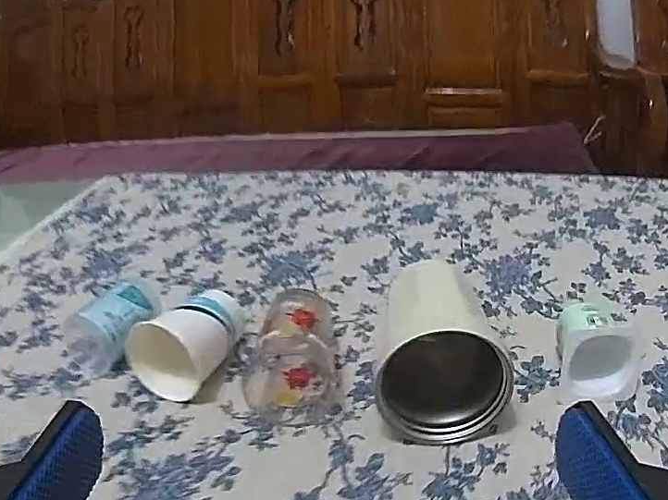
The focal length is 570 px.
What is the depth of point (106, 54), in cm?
162.1
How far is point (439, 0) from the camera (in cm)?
133.8
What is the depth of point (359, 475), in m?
0.35
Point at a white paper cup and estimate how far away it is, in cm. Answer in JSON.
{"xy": [175, 352], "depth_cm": 41.5}
